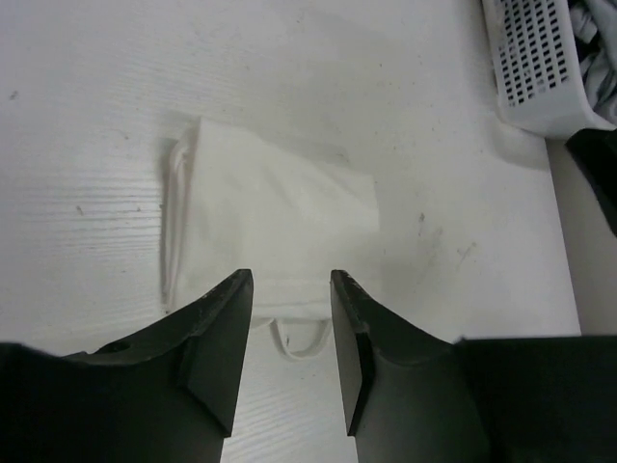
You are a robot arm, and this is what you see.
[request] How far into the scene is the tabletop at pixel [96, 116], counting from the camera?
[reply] 8 inches
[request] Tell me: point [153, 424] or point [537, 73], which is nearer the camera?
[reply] point [153, 424]
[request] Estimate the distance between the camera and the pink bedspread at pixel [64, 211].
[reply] There isn't a pink bedspread in this view.
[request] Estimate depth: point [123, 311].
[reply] 8 inches
